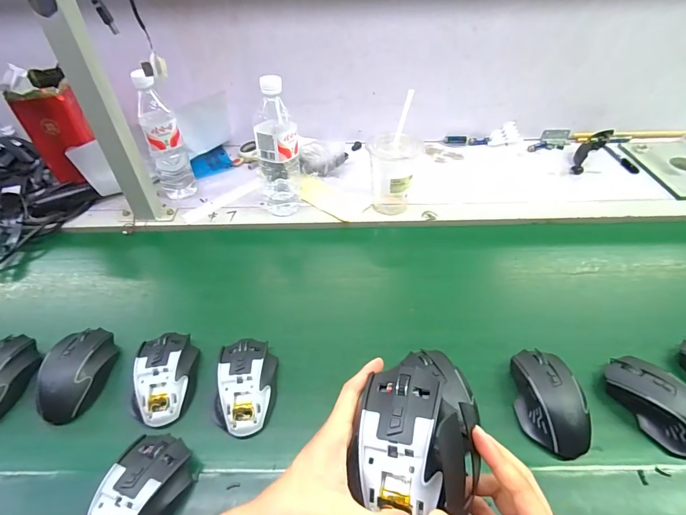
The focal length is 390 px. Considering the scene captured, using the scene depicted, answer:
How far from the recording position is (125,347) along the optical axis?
1.650 ft

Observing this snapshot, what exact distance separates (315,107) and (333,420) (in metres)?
0.72

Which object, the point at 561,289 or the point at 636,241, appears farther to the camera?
the point at 636,241

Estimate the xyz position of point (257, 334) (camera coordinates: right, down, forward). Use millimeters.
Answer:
(-123, 109, 542)

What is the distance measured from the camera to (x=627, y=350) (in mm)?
506

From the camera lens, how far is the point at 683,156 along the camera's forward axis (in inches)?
31.77

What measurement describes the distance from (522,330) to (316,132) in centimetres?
60.7

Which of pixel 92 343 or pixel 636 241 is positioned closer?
pixel 92 343

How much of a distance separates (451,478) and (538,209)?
1.883 ft

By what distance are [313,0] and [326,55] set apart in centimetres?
9.5

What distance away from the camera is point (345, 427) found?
0.28 metres

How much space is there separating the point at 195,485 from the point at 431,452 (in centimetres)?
25.9

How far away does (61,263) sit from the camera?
2.019ft

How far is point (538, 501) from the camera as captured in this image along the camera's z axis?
254 mm

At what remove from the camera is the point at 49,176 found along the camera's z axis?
77.9cm

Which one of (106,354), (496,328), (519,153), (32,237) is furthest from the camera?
(519,153)

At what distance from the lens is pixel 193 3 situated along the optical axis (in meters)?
0.69

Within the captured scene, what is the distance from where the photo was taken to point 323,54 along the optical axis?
759 millimetres

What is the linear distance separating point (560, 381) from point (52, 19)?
2.382 ft

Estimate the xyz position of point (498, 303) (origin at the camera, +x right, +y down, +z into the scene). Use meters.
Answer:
(0.224, 0.067, 0.566)

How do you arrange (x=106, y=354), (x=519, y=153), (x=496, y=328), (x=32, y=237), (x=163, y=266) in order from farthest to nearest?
(x=519, y=153), (x=163, y=266), (x=32, y=237), (x=496, y=328), (x=106, y=354)

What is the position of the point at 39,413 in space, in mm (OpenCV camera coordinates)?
(-345, 177, 426)

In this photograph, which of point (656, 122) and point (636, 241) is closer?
point (636, 241)
